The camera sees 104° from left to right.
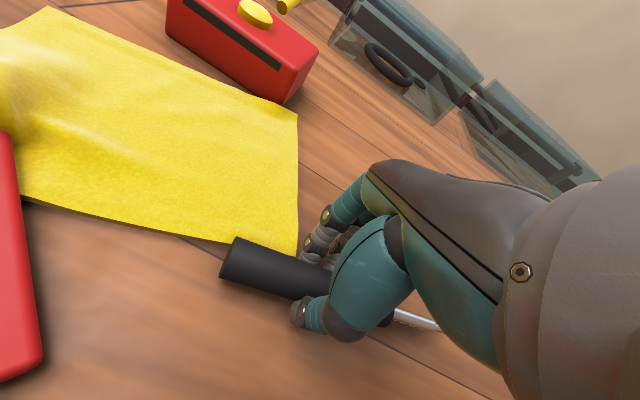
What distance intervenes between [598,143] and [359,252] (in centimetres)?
156.6

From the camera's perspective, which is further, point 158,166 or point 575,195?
point 158,166

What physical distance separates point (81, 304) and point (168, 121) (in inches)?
5.39

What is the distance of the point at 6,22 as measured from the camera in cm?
17.9

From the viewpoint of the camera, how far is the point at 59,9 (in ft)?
0.693

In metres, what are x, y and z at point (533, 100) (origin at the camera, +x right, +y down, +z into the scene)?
(0.879, -0.410, 1.036)

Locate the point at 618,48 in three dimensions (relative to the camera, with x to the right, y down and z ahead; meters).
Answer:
(1.041, -0.528, 0.878)

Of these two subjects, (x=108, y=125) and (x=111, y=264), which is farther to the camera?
(x=108, y=125)

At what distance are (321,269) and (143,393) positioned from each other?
10.5 cm

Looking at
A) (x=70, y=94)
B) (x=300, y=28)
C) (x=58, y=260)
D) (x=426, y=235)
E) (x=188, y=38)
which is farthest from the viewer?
(x=300, y=28)

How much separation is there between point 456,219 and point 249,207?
6.08 inches

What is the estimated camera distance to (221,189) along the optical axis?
0.616ft

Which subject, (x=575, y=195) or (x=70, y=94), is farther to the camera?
(x=70, y=94)

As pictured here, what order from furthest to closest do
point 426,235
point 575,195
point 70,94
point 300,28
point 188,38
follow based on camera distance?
point 300,28
point 188,38
point 70,94
point 426,235
point 575,195

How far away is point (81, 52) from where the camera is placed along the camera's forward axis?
193 mm

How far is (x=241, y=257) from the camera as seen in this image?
0.143 metres

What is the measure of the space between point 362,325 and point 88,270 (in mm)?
135

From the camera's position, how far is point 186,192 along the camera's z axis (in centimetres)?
17.2

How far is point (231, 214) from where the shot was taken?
17.9 centimetres

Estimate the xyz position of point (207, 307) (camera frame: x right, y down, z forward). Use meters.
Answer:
(-0.064, 0.061, 0.143)

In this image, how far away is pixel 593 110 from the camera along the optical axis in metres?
1.011

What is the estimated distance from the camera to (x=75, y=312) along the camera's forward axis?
0.115 metres

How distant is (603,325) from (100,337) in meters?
0.165
